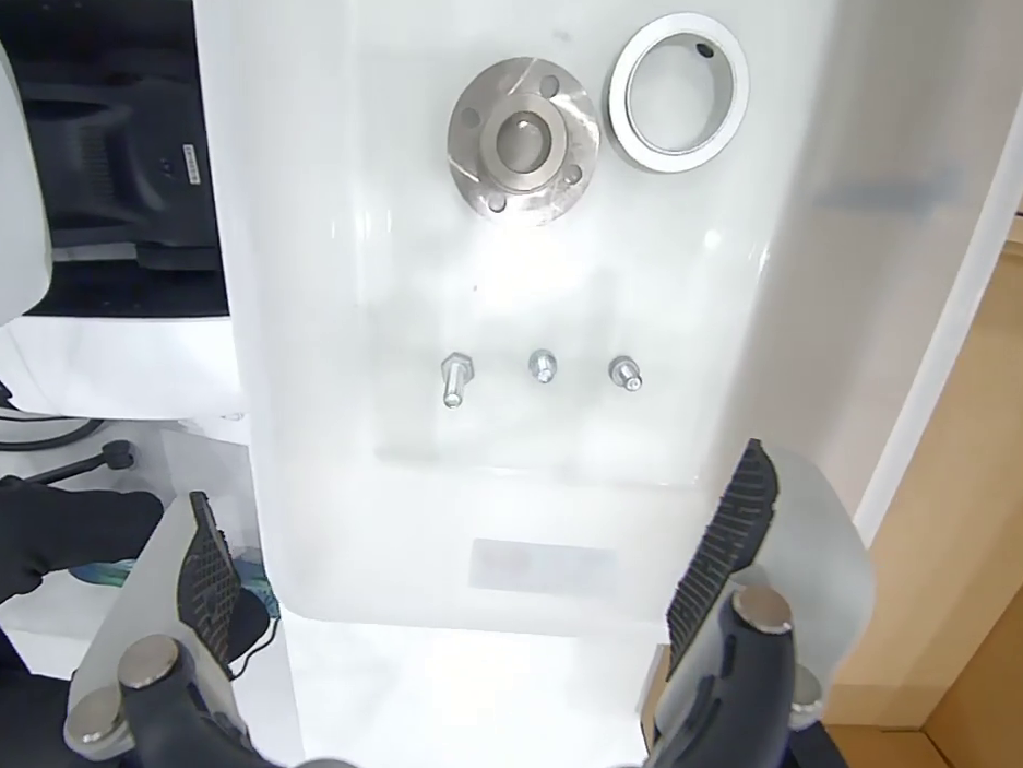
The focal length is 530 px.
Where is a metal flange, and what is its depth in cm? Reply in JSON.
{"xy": [523, 140], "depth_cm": 18.1}
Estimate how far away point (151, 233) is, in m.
0.59
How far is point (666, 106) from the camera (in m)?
0.19
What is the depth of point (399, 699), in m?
0.36
